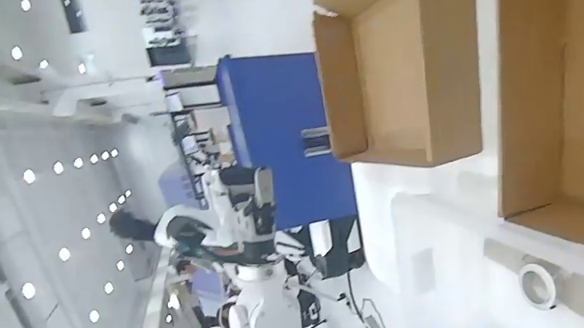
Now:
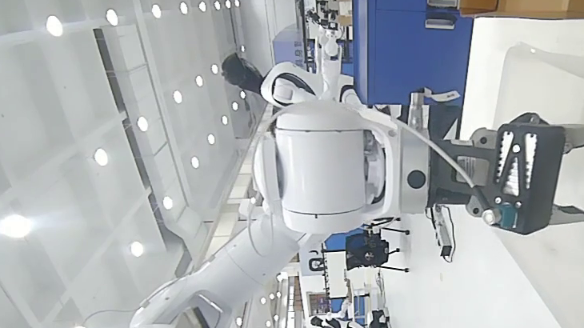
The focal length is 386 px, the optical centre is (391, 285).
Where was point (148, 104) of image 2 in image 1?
[32, 269]
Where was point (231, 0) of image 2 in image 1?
[109, 151]
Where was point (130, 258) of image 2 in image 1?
out of view
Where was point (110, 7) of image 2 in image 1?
out of view
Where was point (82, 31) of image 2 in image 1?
out of view
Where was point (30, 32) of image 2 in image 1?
out of view
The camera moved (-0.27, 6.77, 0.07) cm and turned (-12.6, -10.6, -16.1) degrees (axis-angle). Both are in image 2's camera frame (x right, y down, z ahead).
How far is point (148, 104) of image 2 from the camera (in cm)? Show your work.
In image 1: (32, 269)
Lens distortion: too large to triangulate
Estimated depth ~ 546.0 cm
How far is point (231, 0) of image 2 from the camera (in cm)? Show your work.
In image 1: (109, 151)
Lens distortion: too large to triangulate
Estimated depth ~ 666.4 cm
